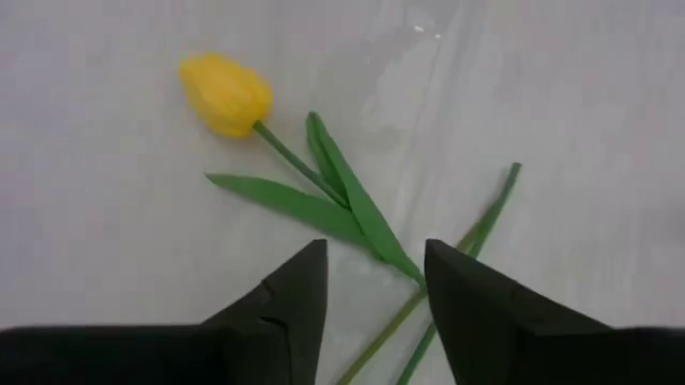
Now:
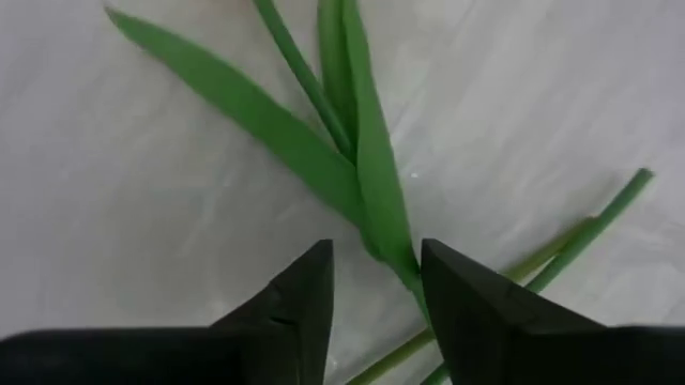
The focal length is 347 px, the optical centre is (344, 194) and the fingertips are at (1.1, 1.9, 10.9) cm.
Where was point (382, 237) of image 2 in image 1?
[382, 250]
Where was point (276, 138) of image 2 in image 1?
[298, 210]
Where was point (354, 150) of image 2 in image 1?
[348, 203]
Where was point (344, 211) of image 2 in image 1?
[355, 242]
